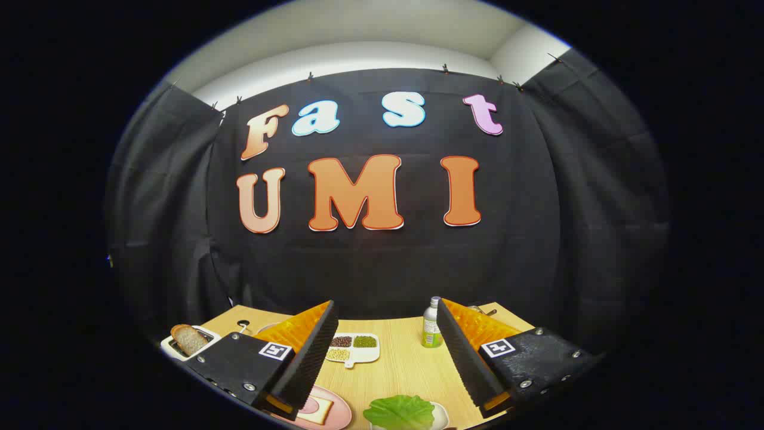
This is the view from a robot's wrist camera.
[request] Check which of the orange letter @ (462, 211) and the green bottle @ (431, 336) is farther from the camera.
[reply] the orange letter
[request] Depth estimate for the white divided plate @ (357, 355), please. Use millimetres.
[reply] ~392 millimeters
